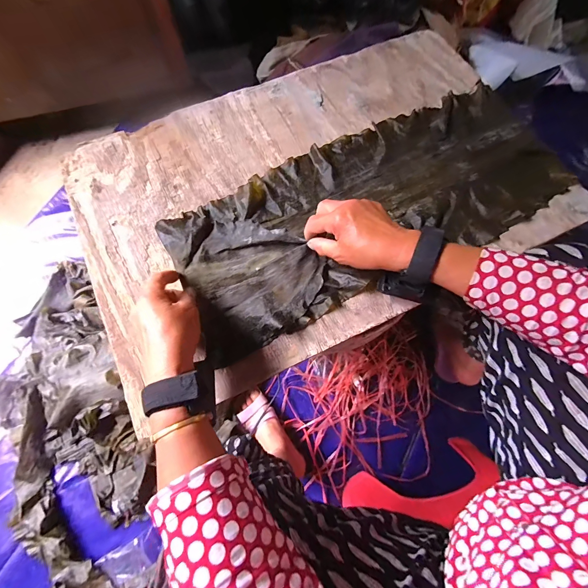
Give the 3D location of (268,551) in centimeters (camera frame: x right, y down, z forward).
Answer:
(-2.0, 20.0, 23.8)

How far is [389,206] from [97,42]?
856mm

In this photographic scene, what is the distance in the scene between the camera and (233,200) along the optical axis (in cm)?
43.1

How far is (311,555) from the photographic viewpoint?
0.958ft

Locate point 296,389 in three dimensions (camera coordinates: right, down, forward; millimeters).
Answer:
(6, 234, 739)

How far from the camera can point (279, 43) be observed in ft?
2.575

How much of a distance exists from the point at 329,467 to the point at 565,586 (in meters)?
0.537

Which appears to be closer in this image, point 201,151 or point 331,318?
point 331,318

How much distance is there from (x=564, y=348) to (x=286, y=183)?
377mm

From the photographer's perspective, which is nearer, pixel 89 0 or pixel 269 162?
pixel 269 162

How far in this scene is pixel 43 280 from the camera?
0.824 meters

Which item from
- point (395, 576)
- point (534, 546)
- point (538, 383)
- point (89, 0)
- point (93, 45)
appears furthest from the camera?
point (93, 45)

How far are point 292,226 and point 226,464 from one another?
296mm

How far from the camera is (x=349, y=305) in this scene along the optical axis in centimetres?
39.4

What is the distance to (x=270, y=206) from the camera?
429 millimetres

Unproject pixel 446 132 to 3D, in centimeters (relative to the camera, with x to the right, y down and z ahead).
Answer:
(24.4, -25.8, 46.6)

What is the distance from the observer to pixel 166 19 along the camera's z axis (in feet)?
2.318

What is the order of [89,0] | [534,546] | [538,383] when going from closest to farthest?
1. [534,546]
2. [538,383]
3. [89,0]

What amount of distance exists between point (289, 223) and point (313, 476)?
1.926 feet

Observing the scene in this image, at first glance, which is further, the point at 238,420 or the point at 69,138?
the point at 69,138

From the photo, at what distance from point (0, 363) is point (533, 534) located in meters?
1.094

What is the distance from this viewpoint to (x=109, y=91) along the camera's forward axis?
0.841 m

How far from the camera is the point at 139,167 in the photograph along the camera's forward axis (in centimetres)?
44.8
